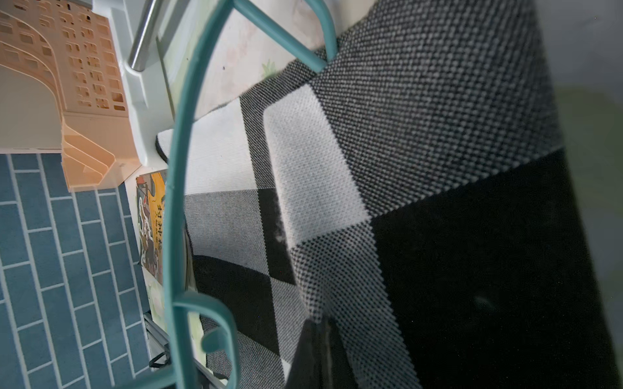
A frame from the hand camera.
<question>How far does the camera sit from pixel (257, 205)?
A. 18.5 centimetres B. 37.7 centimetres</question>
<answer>A.</answer>
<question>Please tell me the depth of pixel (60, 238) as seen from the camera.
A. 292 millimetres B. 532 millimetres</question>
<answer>B.</answer>
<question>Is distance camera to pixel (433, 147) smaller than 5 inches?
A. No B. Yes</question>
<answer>B.</answer>
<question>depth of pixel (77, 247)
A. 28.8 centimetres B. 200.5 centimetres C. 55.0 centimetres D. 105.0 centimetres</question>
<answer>C.</answer>
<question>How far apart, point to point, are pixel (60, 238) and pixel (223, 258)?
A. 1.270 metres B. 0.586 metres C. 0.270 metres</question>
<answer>B.</answer>
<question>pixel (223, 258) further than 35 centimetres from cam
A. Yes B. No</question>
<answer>B.</answer>
